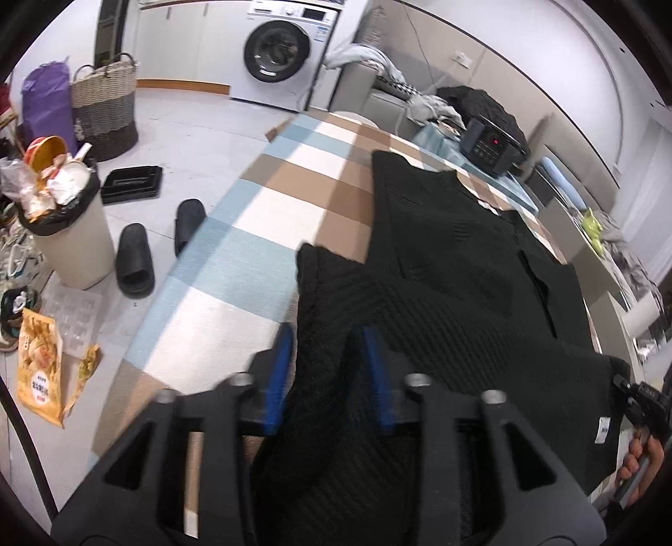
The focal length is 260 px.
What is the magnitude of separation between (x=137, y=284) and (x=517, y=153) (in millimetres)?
1552

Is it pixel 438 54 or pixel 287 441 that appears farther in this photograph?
pixel 438 54

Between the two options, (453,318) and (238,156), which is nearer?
(453,318)

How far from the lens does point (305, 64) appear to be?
136.0cm

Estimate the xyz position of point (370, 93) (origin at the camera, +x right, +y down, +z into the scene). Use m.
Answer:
(0.260, -1.060, 1.344)

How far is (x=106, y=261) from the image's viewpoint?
536 millimetres

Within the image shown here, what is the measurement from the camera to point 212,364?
12.9 cm

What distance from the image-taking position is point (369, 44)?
50.49 inches

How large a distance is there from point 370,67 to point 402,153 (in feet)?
4.045

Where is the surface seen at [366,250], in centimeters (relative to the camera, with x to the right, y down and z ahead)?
(3.3, -1.2, 22.7)

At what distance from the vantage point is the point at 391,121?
142.2 centimetres

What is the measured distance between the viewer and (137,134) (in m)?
0.969

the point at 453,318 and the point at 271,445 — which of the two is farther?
the point at 453,318

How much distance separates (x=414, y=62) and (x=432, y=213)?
207.4 cm

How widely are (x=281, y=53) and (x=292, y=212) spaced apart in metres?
1.723

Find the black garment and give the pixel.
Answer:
[462, 269]

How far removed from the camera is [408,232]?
0.819ft

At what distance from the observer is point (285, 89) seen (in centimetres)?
151.8
